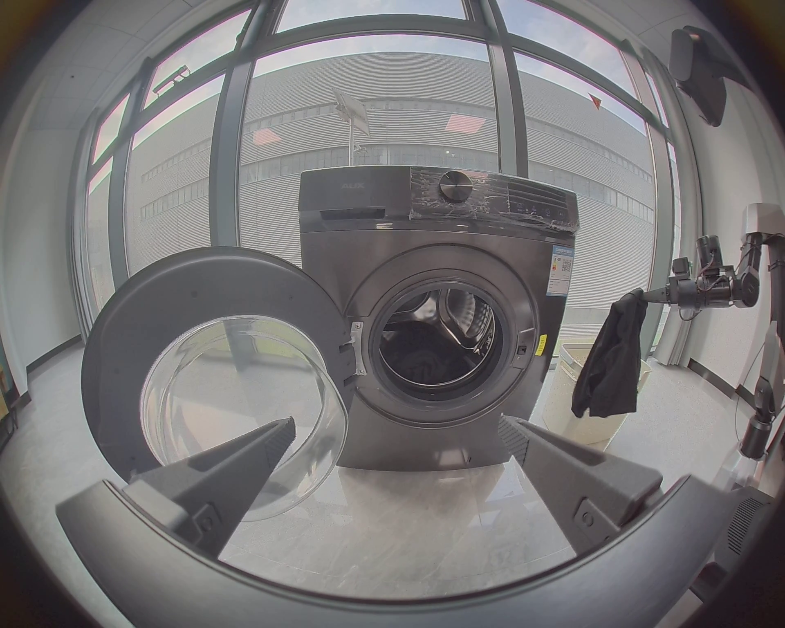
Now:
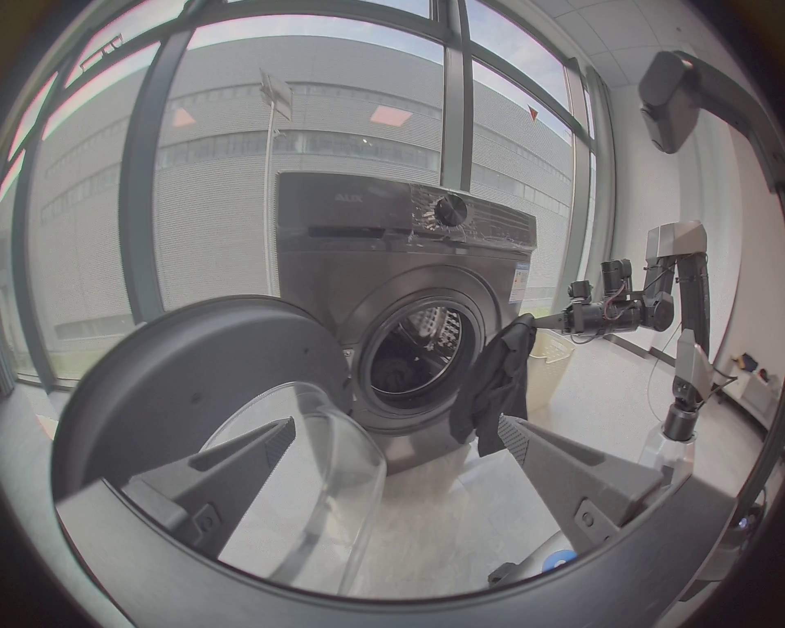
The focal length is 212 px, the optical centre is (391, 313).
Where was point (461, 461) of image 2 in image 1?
[487, 481]
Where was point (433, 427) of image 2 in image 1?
[457, 429]
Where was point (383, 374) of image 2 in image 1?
[410, 364]
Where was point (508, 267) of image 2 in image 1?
[540, 250]
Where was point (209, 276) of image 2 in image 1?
hidden
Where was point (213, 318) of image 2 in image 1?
[217, 253]
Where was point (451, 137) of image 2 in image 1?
[504, 133]
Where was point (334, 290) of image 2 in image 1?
[343, 264]
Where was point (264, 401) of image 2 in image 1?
[244, 320]
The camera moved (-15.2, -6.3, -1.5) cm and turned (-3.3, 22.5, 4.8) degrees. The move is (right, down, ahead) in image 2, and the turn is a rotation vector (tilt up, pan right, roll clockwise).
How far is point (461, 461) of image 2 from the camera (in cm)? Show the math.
Same point in image 1: (487, 481)
Lens distortion: too large to triangulate
Depth ≈ 68.1 cm
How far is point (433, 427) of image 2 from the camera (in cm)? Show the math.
Same point in image 1: (457, 429)
Lens distortion: too large to triangulate
Depth ≈ 58.7 cm
